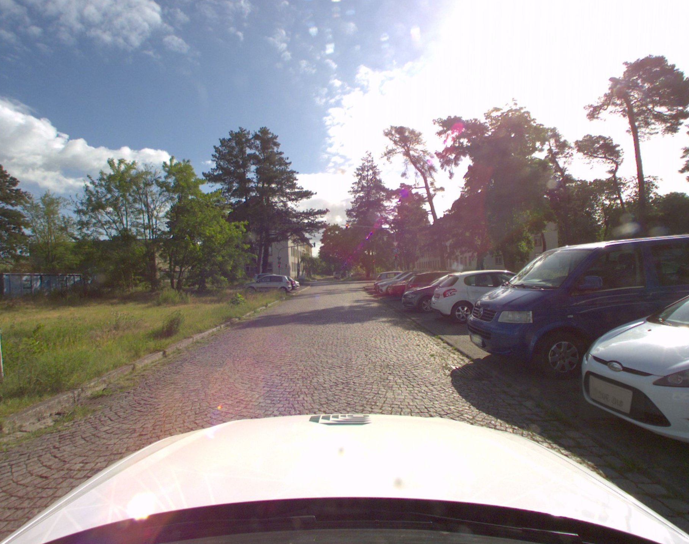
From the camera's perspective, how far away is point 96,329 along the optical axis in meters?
8.66

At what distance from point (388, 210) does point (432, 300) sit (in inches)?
2255

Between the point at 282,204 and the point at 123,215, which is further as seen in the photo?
the point at 282,204

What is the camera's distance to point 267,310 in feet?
52.8

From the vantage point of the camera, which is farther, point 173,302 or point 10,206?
point 10,206

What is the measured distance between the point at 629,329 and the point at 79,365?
23.0 ft

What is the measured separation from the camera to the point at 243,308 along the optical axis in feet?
48.9

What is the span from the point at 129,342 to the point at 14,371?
258 centimetres

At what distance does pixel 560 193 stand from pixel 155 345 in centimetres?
6843

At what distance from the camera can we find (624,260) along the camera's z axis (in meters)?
5.78

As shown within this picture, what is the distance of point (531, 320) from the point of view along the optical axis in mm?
5195

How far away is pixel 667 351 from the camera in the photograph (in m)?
3.29

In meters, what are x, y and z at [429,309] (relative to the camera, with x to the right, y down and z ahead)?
(3.09, 1.38, 13.60)

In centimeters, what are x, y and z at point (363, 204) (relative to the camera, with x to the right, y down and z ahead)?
(386, -1335, 7416)

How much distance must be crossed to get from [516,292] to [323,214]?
1741 inches

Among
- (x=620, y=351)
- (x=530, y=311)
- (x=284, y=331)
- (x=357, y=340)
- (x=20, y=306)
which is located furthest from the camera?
(x=20, y=306)

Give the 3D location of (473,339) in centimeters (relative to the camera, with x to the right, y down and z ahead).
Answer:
(216, 112, 621)

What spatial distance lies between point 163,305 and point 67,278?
1146 centimetres

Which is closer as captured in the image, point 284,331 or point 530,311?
point 530,311

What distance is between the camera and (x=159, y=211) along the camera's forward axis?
24875 millimetres

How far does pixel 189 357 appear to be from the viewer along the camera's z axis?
707 centimetres

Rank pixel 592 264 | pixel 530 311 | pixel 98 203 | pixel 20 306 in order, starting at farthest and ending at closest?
pixel 98 203 → pixel 20 306 → pixel 592 264 → pixel 530 311

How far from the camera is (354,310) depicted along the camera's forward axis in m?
14.4
